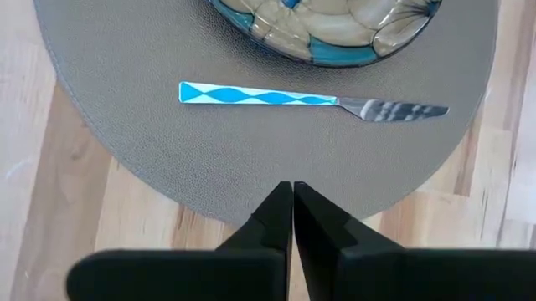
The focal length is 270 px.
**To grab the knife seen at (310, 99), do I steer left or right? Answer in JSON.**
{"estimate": "right"}

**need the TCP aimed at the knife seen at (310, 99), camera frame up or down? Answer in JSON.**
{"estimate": "up"}

